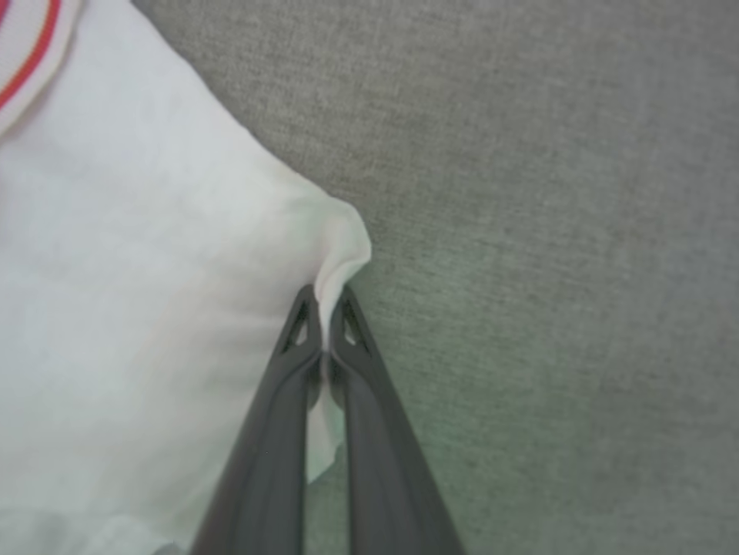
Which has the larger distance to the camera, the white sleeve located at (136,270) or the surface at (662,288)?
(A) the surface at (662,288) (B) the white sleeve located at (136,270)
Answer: A
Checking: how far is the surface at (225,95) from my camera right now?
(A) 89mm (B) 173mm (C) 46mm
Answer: A
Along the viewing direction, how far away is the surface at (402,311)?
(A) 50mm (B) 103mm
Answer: B
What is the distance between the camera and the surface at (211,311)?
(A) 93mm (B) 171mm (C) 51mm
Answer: A
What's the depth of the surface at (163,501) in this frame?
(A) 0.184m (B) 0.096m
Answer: B
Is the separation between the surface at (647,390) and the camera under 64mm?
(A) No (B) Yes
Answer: A
